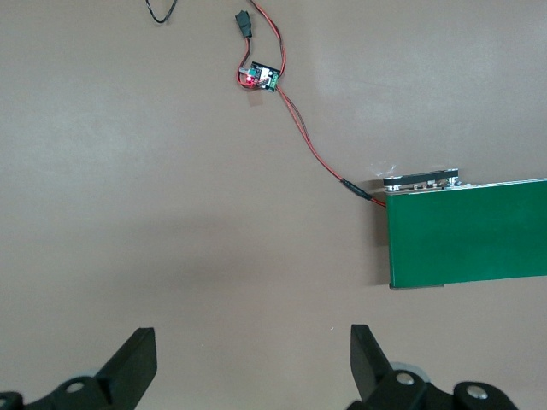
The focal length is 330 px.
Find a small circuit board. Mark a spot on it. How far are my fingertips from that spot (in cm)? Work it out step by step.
Where the fingertips would meet: pixel (255, 333), depth ≈ 16.4 cm
Small circuit board: pixel (262, 76), depth ≈ 53.2 cm
Forward = object depth − fingertip depth = 53.2 − 16.4 = 36.8 cm
Right of the fingertips ≈ -1.1 cm
Down from the fingertips ≈ -27.6 cm
Total distance = √(forward² + right² + down²) = √(36.8² + (-1.1)² + (-27.6)²) = 46.0 cm
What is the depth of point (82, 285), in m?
0.63
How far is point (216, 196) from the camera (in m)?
0.58
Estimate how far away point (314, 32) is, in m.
0.53
